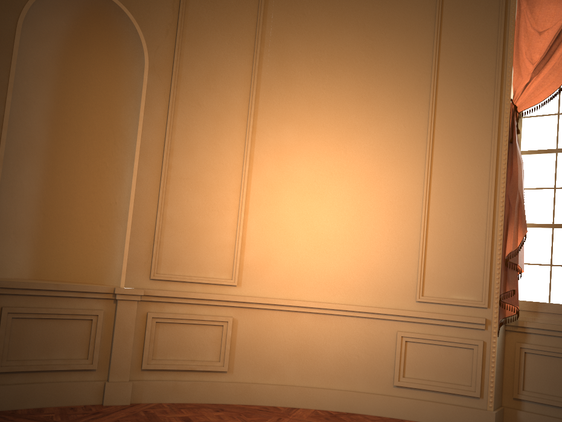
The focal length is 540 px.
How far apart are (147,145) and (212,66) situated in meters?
0.89

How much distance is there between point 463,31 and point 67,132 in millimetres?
3447

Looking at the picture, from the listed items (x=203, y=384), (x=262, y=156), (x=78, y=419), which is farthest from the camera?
(x=262, y=156)

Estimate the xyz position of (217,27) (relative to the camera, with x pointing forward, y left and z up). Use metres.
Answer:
(4.67, 0.54, 1.56)

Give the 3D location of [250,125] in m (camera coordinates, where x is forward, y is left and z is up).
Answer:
(4.63, 0.26, 0.73)

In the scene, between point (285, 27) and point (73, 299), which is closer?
point (73, 299)

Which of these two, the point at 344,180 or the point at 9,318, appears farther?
the point at 344,180

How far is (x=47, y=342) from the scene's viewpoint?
12.9 feet

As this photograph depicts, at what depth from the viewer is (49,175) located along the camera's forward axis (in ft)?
14.5

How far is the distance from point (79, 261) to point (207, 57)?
2.01 meters

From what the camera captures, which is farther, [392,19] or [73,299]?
[392,19]

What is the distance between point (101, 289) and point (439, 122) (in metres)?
3.07

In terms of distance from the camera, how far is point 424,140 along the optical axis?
15.0 feet

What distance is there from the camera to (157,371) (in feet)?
14.0

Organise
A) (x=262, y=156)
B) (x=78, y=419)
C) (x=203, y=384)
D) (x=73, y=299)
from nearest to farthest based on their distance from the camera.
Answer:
(x=78, y=419), (x=73, y=299), (x=203, y=384), (x=262, y=156)

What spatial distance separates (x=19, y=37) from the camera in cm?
392

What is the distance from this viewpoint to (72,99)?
456cm

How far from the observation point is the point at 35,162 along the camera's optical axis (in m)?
4.34

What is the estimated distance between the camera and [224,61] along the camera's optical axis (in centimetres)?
466

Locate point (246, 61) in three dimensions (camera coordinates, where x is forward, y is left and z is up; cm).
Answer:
(471, 29, 129)

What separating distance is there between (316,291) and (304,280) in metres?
0.14

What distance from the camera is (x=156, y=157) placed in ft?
14.4

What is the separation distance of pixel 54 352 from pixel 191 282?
1.12 m
